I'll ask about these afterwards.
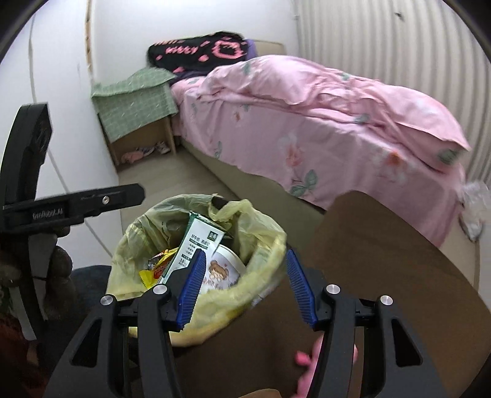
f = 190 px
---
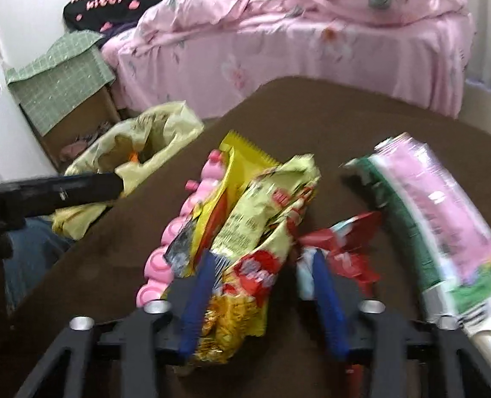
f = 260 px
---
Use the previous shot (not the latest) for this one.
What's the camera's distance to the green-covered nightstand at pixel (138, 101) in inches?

43.3 in

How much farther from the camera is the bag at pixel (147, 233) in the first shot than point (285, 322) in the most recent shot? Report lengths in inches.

5.6 in

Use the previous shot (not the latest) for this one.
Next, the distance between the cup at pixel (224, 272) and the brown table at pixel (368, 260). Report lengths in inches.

7.8 in

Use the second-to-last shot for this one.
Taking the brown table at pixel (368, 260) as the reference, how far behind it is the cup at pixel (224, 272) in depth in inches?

2.8 in

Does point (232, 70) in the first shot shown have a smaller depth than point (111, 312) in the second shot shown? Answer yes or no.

no

